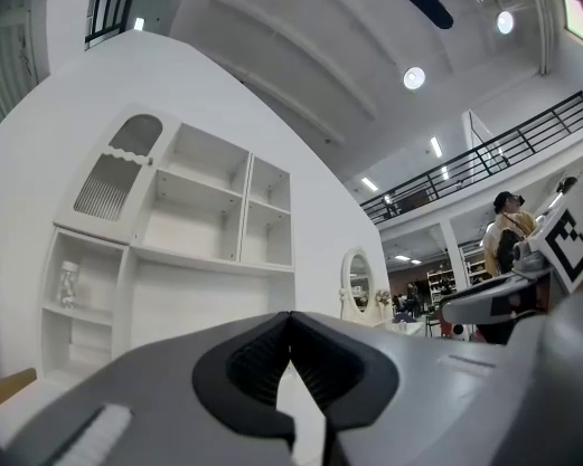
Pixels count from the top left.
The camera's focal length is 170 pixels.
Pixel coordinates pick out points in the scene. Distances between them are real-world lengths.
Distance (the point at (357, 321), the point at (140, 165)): 178 cm
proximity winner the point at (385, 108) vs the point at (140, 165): The point at (140, 165)
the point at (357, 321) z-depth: 135 cm
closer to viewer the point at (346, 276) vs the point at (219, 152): The point at (219, 152)
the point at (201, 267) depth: 71 cm
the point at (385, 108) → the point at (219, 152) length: 554 cm
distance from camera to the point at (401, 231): 402 cm
